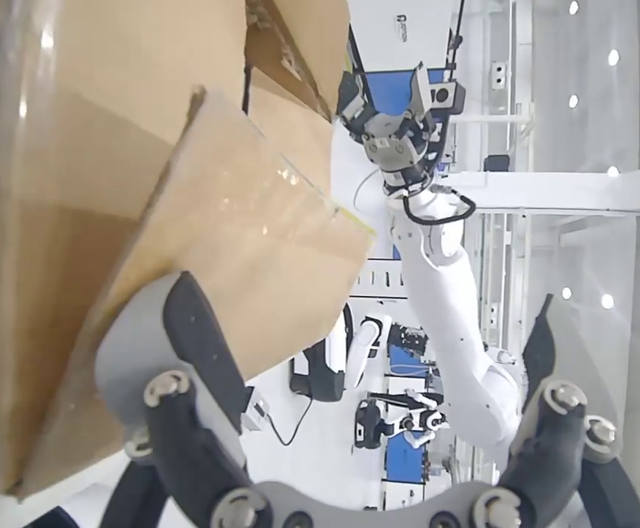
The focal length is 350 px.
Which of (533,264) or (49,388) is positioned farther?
(533,264)

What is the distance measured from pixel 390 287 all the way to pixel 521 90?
174.81 inches

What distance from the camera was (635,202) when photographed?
3982mm

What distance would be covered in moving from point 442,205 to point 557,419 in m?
0.425

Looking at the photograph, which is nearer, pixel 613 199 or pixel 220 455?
pixel 220 455

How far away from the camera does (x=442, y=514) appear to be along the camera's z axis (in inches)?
2.21

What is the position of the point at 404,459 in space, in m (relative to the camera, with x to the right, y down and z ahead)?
(1.321, 3.095, 5.260)

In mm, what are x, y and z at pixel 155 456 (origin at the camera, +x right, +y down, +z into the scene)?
(-33, 39, 73)

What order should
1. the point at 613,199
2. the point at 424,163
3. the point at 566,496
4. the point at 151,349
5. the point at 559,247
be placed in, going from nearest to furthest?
the point at 566,496 → the point at 151,349 → the point at 424,163 → the point at 613,199 → the point at 559,247

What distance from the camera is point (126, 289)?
0.324ft

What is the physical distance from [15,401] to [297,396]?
8.350 ft

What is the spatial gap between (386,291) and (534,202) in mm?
2908

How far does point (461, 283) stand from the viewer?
0.469 metres

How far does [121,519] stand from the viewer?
7.5 cm

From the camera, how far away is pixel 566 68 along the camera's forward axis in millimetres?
5020

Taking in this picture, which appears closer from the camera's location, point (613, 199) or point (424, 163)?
point (424, 163)

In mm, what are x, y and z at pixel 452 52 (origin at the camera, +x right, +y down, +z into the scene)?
(1252, -2026, 3257)

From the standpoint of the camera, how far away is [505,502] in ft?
0.177

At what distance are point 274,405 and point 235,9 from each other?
7.187 ft

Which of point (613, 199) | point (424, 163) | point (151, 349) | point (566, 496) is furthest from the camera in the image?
point (613, 199)

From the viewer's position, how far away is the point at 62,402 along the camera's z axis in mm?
102

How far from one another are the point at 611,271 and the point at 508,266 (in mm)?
1618

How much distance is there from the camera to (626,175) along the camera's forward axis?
13.222ft
